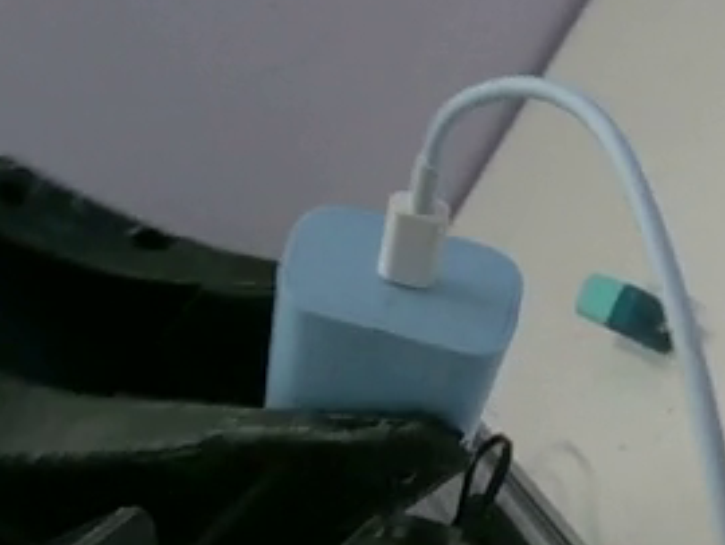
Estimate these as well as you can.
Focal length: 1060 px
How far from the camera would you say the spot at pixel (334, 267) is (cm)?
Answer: 18.6
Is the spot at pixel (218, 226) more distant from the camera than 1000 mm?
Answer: nope
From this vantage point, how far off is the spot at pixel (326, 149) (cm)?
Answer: 73.0
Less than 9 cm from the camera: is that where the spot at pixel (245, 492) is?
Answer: nope
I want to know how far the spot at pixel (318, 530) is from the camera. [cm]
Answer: 20.6
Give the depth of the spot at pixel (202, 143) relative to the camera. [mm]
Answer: 697
